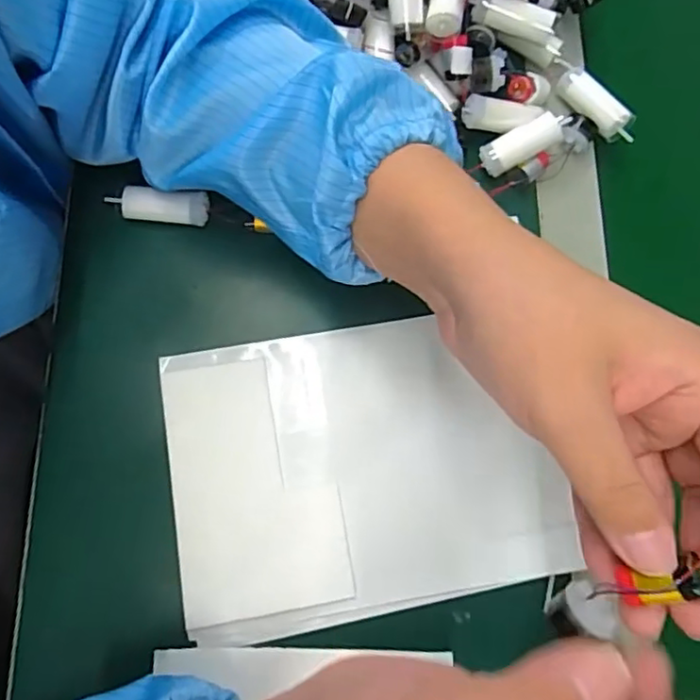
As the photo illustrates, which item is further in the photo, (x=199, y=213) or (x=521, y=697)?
(x=199, y=213)

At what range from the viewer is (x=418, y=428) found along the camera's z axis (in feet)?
1.147

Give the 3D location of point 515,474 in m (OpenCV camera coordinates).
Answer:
(0.088, 0.065, 0.332)

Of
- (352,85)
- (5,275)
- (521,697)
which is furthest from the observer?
(5,275)

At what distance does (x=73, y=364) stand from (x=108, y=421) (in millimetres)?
39

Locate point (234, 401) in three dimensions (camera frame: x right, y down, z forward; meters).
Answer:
(-0.066, 0.029, 0.352)

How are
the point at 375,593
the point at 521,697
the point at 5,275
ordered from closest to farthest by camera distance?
the point at 521,697, the point at 5,275, the point at 375,593

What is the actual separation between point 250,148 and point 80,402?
189mm

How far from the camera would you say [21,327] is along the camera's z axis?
12.03 inches

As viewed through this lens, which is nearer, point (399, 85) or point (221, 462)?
point (399, 85)

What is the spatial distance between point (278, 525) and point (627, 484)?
19.7 cm

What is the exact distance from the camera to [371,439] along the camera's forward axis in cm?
35.2

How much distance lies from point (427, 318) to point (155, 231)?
173mm

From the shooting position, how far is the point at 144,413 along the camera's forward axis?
1.191 ft

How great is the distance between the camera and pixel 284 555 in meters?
0.341

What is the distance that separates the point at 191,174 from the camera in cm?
29.3

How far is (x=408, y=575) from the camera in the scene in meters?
0.336

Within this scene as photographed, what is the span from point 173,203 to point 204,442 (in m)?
0.140

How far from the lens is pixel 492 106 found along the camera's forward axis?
36.9 cm

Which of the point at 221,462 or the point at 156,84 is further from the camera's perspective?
the point at 221,462

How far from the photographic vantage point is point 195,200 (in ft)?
1.161

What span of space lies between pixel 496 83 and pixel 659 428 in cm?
24.2

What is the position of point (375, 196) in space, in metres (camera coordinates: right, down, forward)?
(0.010, -0.064, 0.248)
